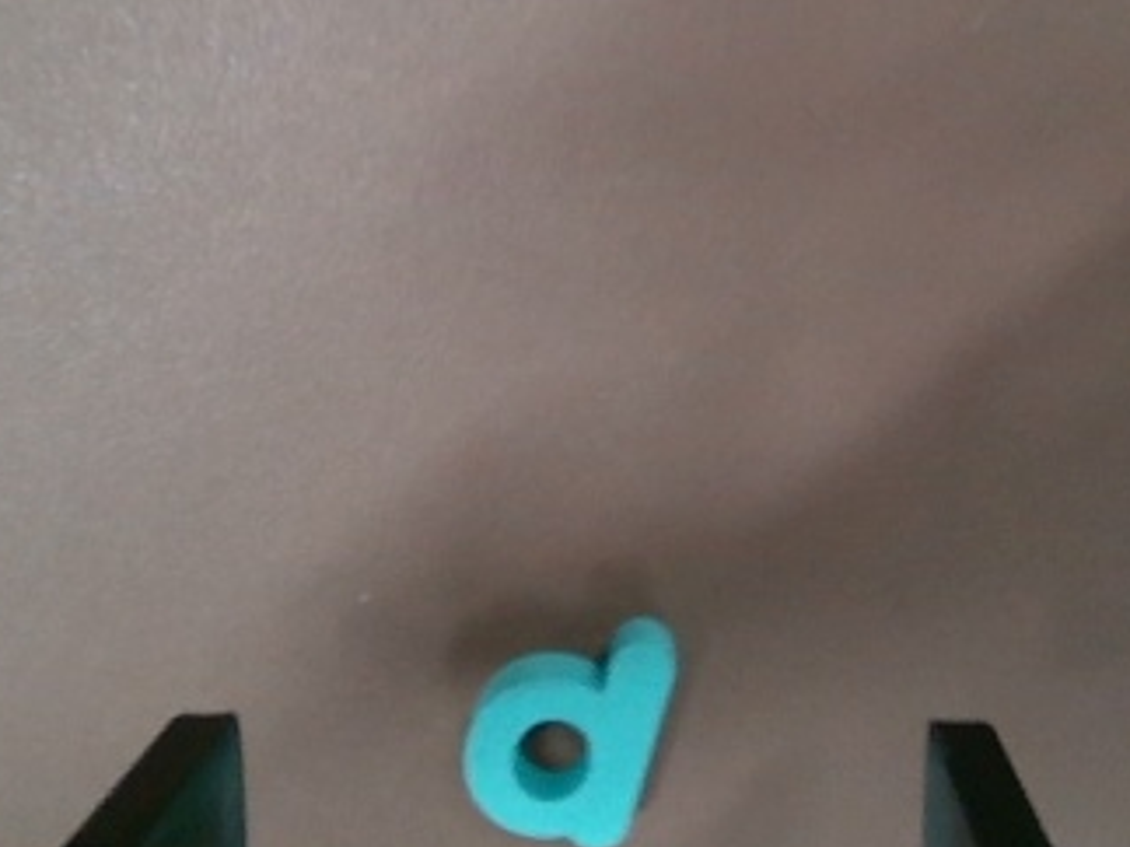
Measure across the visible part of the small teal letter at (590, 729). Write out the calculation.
Actual size ≈ 2.5 cm
Endpoints: (482, 698), (657, 748)
Size in pixels = √((657 - 482)² + (748 - 698)²) = 182 px
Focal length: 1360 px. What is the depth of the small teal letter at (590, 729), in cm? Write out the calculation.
Depth = focal length · actual size / size in pixels = 1360 · 2.5 / 182 = 18.7 cm
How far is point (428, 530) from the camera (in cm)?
18.6
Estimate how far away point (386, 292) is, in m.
0.180
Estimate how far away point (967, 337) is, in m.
0.181
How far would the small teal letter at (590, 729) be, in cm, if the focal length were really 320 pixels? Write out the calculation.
Depth = focal length · actual size / size in pixels = 320 · 2.5 / 182 = 4.4 cm
